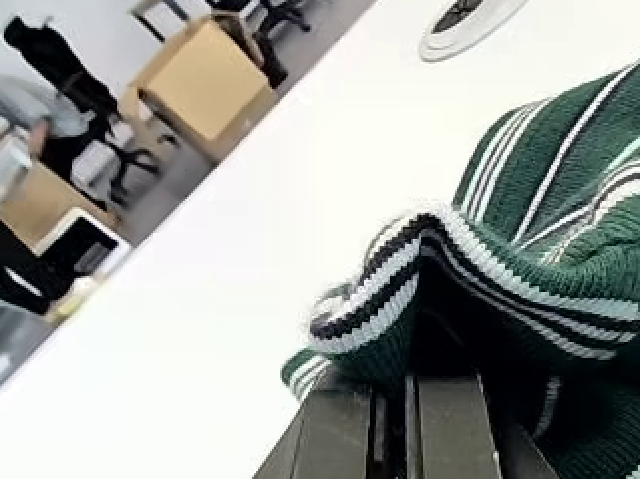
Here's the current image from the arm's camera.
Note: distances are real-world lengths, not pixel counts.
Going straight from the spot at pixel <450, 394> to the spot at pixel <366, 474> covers 0.015 m.
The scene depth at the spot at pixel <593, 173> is 0.162 m.
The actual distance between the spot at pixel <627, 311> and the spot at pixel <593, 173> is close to 0.093 m.
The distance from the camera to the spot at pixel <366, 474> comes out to 0.064 m.
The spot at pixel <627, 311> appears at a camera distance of 0.079 m.
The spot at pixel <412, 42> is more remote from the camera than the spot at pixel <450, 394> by 0.329 m.
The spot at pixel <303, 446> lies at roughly 0.067 m from the camera.
